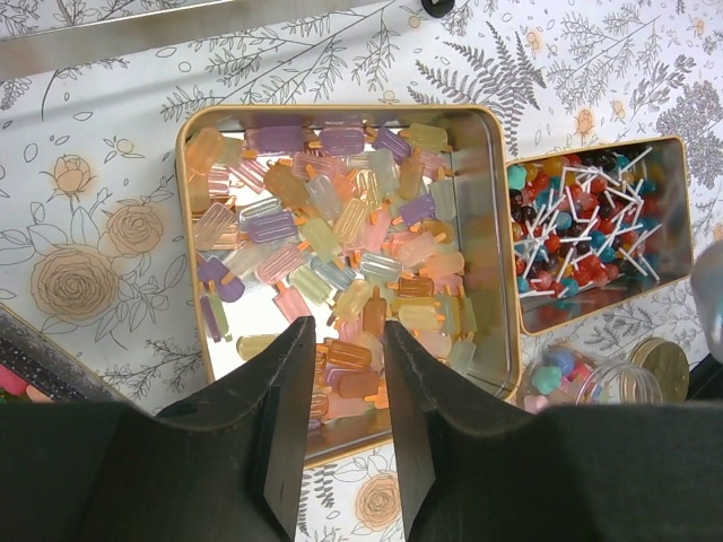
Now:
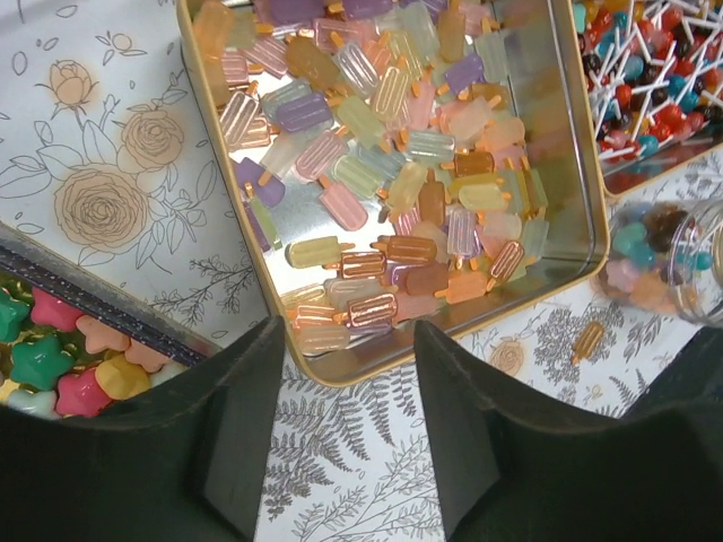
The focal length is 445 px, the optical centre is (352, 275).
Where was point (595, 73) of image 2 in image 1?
[530, 223]
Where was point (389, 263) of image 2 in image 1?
[327, 365]
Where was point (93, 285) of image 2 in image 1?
[51, 355]
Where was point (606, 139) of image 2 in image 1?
[532, 279]
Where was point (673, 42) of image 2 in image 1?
[597, 206]
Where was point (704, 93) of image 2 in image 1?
[620, 250]
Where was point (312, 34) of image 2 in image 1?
[290, 163]
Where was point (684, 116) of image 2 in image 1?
[603, 266]
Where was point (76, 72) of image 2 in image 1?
[78, 166]
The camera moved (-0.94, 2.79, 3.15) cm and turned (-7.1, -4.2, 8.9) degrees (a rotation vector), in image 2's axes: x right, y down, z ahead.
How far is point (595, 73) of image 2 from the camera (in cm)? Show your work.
In image 1: (530, 223)
Lens distortion: small
With the camera's turn undone = (530, 223) rotated by (7.1, 4.2, -8.9) degrees = (559, 132)
Parallax in y = 132 − 73 = 59 px
Pixels from centre = 132 − 275 = -143 px
Depth = (focal length × move down − pixels from centre × move ahead) ÷ parallax = (445 × 2.79 − (-143) × 3.15) ÷ 59 = (1241.55 − (-450.45)) ÷ 59 = 1692 ÷ 59 = 28.7 cm
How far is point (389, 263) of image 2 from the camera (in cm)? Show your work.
In image 1: (327, 365)
Lens distortion: small
With the camera's turn undone = (327, 365) rotated by (7.1, 4.2, -8.9) degrees = (369, 309)
Parallax in y = 309 − 263 = 46 px
Pixels from centre = 309 − 275 = 34 px
Depth = (focal length × move down − pixels from centre × move ahead) ÷ parallax = (445 × 2.79 − 34 × 3.15) ÷ 46 = (1241.55 − 107.1) ÷ 46 = 1134.45 ÷ 46 = 24.7 cm
